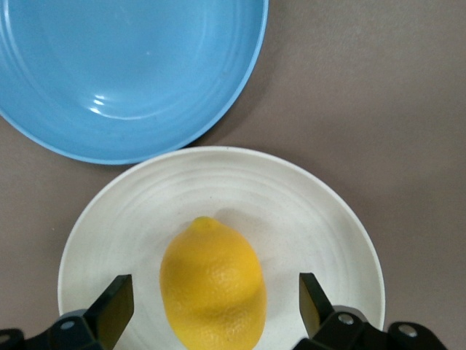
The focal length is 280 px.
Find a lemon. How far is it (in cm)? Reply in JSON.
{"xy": [212, 285], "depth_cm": 15.3}
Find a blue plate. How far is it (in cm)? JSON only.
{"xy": [132, 73], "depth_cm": 19.5}
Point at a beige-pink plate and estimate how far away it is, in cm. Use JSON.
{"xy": [313, 219], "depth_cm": 19.2}
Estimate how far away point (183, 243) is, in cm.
16.6
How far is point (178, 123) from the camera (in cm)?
18.9
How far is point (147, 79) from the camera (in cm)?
19.5
